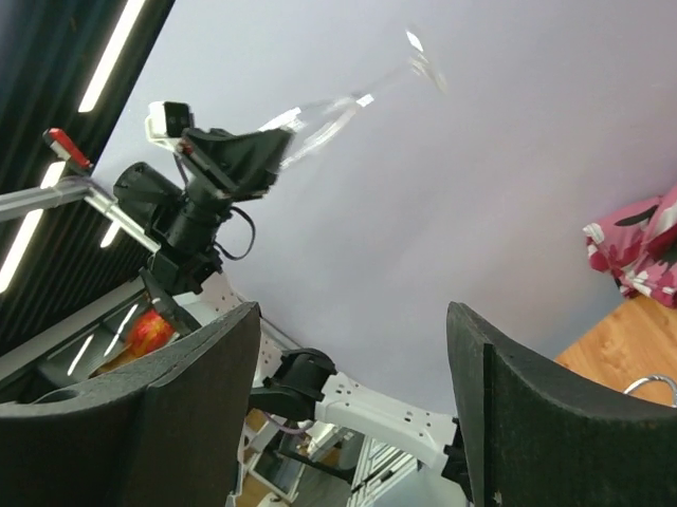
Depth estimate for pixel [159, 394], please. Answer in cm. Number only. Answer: 8.1
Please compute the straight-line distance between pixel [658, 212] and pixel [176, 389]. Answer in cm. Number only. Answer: 78.1
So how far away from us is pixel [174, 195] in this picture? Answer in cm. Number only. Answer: 55.8
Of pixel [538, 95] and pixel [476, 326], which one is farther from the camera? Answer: pixel [538, 95]
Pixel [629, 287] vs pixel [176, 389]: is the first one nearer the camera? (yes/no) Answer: No.
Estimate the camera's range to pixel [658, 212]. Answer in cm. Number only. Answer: 66.0
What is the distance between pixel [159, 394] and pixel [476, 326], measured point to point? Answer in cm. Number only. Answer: 7.4
